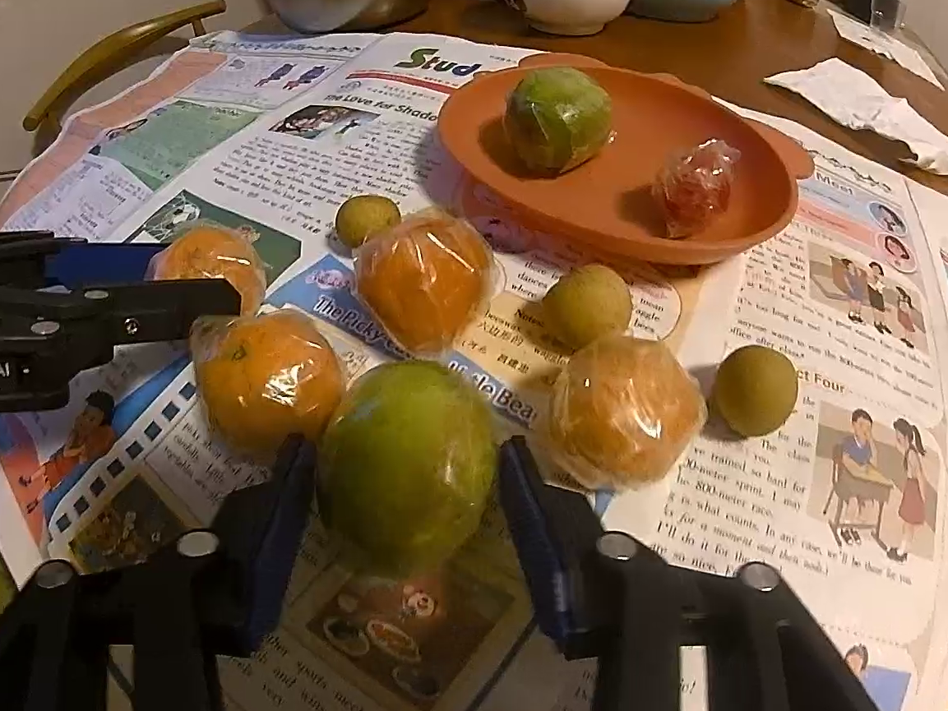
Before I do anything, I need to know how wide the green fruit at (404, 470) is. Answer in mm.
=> 38
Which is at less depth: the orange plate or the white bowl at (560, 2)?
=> orange plate
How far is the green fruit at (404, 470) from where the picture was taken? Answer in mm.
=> 96
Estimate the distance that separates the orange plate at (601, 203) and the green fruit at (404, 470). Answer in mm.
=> 144
